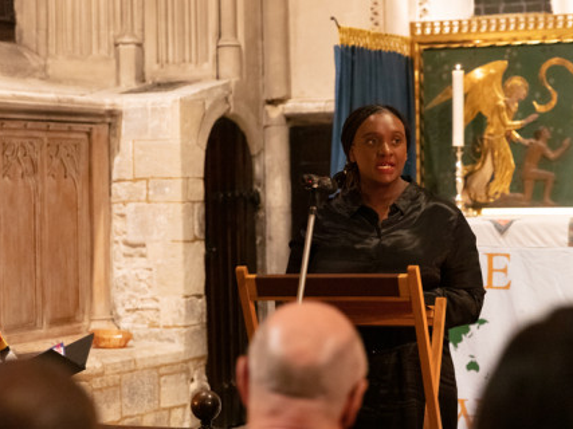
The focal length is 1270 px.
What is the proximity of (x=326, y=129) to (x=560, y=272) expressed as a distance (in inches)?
103

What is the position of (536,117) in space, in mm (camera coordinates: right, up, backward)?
(1492, 581, -7599)

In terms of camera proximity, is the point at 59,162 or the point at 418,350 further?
the point at 59,162

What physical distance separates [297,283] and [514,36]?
472cm

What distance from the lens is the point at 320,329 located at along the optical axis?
1562 millimetres

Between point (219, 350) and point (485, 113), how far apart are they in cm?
235

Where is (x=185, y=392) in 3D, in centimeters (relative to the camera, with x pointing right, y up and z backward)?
(-62, -109, -785)

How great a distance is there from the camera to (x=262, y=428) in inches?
62.9

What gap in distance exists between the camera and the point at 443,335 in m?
3.35

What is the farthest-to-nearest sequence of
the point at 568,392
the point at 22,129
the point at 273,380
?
the point at 22,129
the point at 273,380
the point at 568,392

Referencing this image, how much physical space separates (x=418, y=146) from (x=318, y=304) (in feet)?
19.9

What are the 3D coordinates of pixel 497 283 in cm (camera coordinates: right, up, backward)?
(107, -35, -649)

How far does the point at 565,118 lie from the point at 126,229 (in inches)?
109

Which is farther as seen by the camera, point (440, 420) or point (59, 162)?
point (59, 162)

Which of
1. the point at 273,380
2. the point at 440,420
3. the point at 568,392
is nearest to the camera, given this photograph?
the point at 568,392

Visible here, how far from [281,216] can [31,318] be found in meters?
1.97

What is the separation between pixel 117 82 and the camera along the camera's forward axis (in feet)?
27.2

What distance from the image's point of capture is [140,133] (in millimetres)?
7865

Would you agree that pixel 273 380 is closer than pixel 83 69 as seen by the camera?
Yes

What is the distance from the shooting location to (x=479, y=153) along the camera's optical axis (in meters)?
7.66

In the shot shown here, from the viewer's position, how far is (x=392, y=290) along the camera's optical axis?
310cm

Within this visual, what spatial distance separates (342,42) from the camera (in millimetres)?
7302

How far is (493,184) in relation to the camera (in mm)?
7629
